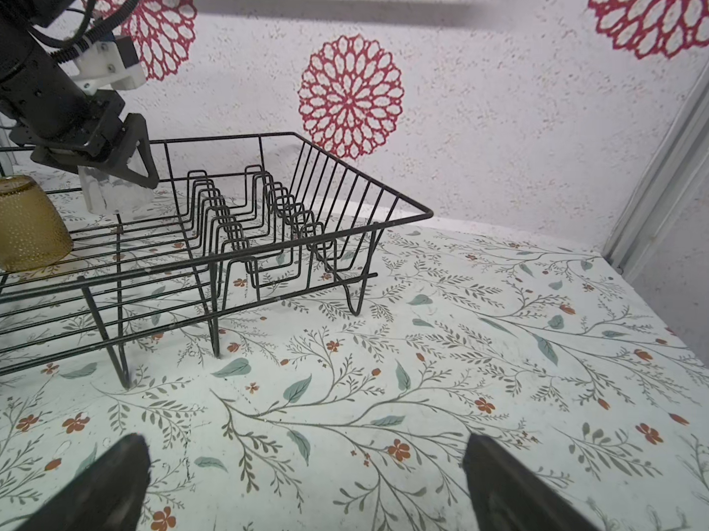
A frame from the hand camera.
How far ahead of your fingertips is the amber tumbler, counting only the way the gripper faces? A rough figure will do.
Answer: Roughly 264 millimeters
How far across, left or right, is the amber tumbler from the jaws? A rough figure will do.
Answer: 302 millimeters left
